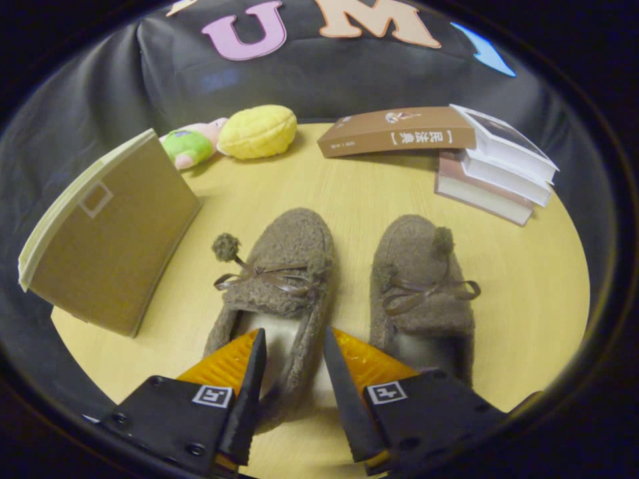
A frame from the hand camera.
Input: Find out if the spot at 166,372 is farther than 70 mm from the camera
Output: yes
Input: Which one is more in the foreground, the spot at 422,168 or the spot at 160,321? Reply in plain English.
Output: The spot at 160,321 sits closer.
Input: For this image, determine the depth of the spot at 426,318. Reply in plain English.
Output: That's 113 mm.
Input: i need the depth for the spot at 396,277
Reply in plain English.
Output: Roughly 141 mm.
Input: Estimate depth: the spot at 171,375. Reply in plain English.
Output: It's about 157 mm away.
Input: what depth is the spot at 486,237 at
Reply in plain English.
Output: Maybe 229 mm.
